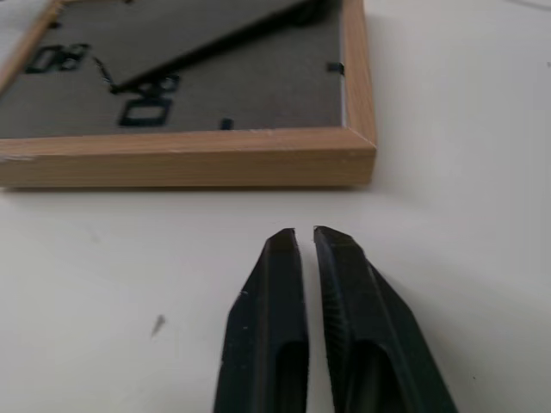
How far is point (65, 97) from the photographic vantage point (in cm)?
14.6

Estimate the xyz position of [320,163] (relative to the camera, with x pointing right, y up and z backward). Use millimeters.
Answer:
(16, 14, -113)

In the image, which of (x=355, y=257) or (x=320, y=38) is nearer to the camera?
(x=355, y=257)

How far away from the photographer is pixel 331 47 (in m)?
0.139

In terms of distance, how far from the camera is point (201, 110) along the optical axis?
5.11 inches

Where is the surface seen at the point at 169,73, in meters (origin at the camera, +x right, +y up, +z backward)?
(-0.044, 0.057, -0.144)

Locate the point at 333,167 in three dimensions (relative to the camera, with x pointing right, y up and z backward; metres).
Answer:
(0.021, 0.013, -0.113)

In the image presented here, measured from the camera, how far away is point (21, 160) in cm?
12.6

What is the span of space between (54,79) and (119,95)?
0.131 ft

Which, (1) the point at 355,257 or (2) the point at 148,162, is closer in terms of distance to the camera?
(1) the point at 355,257

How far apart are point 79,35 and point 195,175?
4.48 inches

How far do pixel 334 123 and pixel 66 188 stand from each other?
0.381 ft

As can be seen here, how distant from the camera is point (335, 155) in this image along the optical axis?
0.357 feet

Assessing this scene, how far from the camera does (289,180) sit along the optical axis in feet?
0.395

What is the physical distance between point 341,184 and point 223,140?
4.4 cm

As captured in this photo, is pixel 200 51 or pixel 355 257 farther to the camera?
pixel 200 51

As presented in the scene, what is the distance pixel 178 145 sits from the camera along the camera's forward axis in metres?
0.116

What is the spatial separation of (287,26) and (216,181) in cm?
7.9

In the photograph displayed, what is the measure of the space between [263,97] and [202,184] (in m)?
0.040

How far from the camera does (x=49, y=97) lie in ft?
0.485

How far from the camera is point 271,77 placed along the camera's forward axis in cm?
13.4
